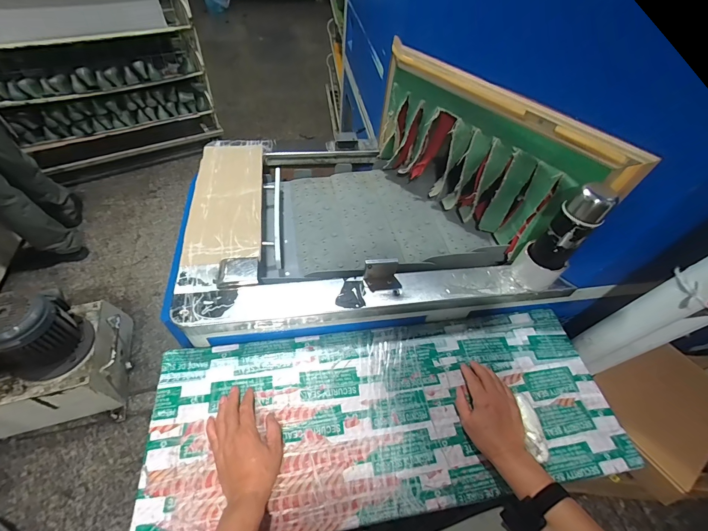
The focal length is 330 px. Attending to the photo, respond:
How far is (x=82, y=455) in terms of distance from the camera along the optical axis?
3.551ft

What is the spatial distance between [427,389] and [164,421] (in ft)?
1.533

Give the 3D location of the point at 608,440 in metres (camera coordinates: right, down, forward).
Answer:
(0.465, 0.318, 0.596)

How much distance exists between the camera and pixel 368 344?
67.1cm

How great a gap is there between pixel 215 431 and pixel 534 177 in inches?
30.17

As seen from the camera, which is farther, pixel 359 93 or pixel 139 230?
pixel 139 230

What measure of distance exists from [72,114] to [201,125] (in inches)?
25.03

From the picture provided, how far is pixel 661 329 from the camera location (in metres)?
0.614

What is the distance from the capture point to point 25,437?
3.621 ft

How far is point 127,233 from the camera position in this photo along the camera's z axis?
5.433 ft

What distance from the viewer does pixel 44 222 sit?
4.499 ft

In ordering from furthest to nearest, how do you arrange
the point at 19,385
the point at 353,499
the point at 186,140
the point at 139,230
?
the point at 186,140 > the point at 139,230 > the point at 19,385 > the point at 353,499

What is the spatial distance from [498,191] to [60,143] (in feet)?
6.950

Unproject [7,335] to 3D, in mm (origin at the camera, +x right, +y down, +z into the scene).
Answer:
(-905, 182, 852)

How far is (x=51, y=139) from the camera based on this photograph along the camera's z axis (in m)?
1.643

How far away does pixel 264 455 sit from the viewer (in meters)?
0.495

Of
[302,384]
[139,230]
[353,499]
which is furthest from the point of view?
[139,230]

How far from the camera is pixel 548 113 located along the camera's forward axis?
1.889 feet

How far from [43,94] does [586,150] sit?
7.039 ft

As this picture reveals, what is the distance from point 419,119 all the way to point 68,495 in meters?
1.529

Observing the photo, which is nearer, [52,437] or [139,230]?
[52,437]

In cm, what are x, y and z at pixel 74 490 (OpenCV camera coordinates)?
(-88.0, 70.8, 102.8)
